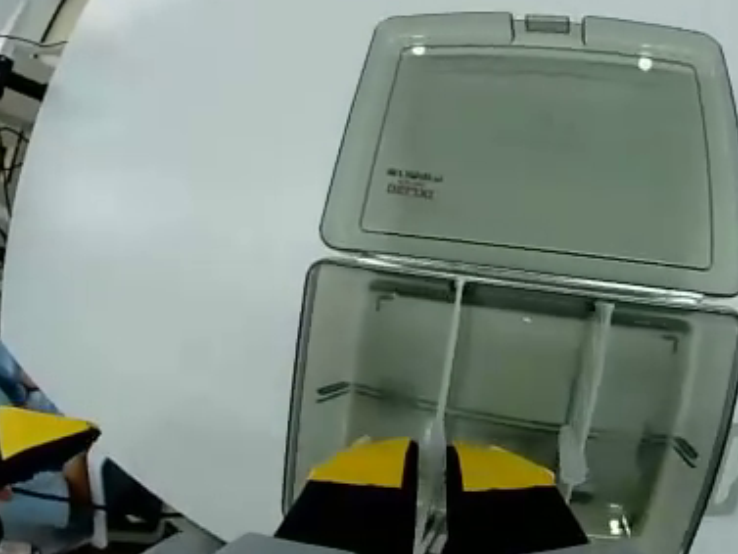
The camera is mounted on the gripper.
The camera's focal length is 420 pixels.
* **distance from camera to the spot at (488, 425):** 16.6 centimeters.
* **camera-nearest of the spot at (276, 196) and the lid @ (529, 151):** The lid @ (529, 151).
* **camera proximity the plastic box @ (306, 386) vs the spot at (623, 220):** The spot at (623, 220).
